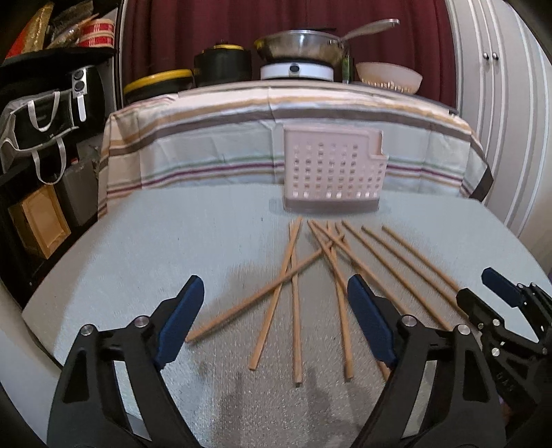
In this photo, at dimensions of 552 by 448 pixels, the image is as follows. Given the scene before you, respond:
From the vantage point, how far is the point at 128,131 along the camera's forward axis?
542 mm

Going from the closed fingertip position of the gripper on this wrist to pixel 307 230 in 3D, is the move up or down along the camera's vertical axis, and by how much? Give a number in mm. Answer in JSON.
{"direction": "up", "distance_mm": 24}

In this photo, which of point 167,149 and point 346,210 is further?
point 167,149

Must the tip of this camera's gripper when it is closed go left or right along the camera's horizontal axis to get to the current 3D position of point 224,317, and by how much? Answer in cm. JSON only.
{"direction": "left", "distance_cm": 5.1}

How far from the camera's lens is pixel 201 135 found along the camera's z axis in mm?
516

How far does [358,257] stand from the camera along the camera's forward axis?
26.5 centimetres

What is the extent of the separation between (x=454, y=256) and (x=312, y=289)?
0.244 metres

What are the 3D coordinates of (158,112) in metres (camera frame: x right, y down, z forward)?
(-0.337, -0.318, 0.485)

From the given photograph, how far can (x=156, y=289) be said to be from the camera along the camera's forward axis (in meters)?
0.218

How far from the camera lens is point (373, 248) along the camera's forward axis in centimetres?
27.1

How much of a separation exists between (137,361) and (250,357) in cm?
13.5

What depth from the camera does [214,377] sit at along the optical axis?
14.0cm

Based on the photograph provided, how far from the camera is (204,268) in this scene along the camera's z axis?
9.90 inches

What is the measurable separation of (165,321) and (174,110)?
59.0cm

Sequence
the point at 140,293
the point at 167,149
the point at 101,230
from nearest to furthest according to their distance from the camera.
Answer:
the point at 140,293
the point at 101,230
the point at 167,149

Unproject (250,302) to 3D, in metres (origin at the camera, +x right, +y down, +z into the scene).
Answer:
(-0.026, 0.082, 0.208)

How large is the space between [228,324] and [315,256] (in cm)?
13.6

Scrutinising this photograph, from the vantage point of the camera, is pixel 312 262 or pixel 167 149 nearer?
pixel 312 262

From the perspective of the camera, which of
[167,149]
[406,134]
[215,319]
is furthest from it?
[167,149]

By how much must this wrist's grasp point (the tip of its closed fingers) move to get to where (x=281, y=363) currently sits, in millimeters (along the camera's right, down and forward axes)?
(5, 86, 24)

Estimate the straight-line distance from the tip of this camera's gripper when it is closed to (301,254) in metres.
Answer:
0.148

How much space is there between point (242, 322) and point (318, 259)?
12.6 cm

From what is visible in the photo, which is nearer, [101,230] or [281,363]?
[281,363]

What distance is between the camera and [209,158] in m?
0.548

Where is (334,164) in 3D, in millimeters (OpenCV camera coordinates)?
(94, -93, 322)

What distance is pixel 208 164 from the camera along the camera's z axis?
558mm

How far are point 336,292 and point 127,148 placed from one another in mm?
748
